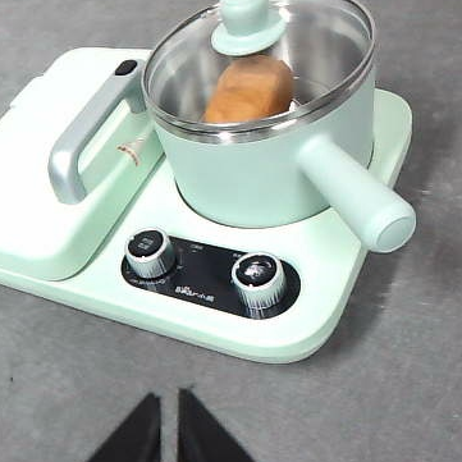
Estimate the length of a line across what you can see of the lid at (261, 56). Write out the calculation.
Physical size ≈ 15.1 cm
Edge pixels: (146, 97), (371, 18)
Apparent size = √((371 - 146)² + (97 - 18)²) = 238 px
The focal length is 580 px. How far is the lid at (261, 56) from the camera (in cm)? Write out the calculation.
Depth = focal length × physical size / apparent size = 580 × 15.1 / 238 = 36.8 cm
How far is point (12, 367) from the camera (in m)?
0.464
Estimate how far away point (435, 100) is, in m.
0.522
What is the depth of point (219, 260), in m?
0.403
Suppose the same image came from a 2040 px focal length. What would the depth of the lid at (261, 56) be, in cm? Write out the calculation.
Depth = focal length × physical size / apparent size = 2040 × 15.1 / 238 = 129.4 cm
